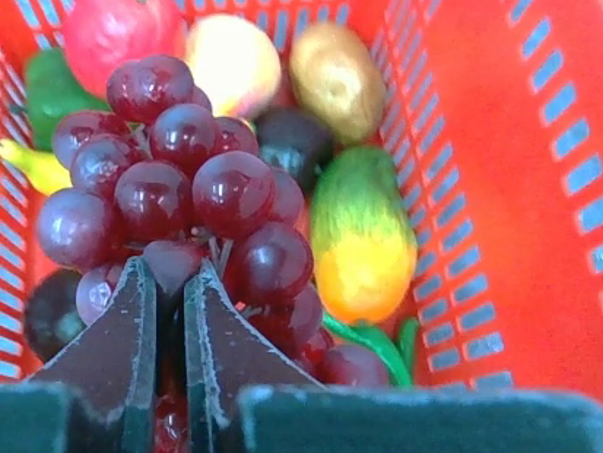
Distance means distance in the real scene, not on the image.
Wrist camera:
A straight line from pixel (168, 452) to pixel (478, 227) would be two hundred sixty-one millimetres long.
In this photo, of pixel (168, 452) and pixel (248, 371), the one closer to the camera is pixel (248, 371).
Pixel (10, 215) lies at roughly three hundred seventy-three millimetres from the camera.
